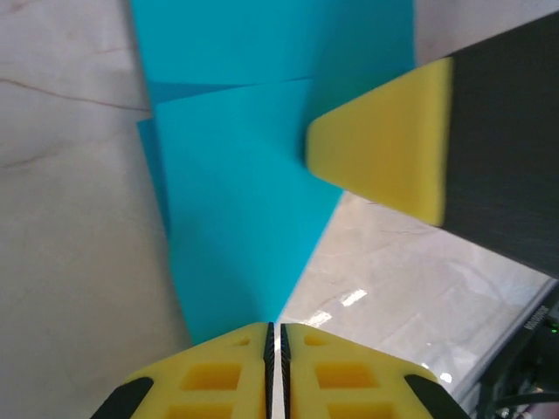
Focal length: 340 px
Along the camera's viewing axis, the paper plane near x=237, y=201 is 9.1 cm out.
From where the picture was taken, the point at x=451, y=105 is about 6.9 cm away.
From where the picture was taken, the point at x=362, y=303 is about 14.0 cm away.
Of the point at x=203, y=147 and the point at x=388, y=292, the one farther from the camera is the point at x=388, y=292.
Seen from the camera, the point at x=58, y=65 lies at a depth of 6.1 cm.
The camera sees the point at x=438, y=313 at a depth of 18.9 cm.
